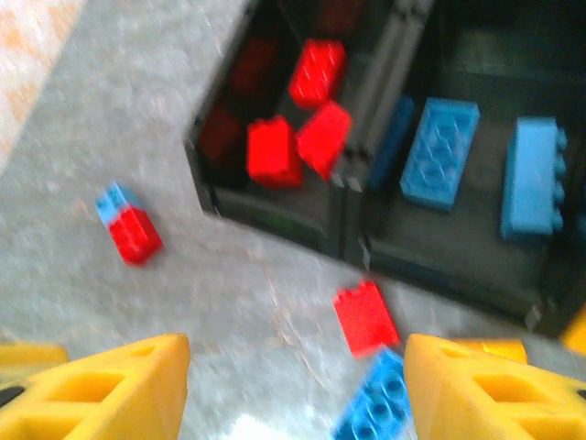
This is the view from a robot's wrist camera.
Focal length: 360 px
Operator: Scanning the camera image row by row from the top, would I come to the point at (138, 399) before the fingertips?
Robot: no
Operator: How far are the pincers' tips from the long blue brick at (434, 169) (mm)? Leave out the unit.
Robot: 175
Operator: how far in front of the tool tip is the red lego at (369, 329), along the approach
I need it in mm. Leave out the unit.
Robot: 105
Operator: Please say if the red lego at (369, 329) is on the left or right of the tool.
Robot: right
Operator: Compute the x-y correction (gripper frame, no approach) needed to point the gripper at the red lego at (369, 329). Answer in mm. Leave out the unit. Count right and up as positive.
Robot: 46, -92
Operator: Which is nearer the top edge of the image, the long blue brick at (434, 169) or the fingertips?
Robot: the long blue brick at (434, 169)
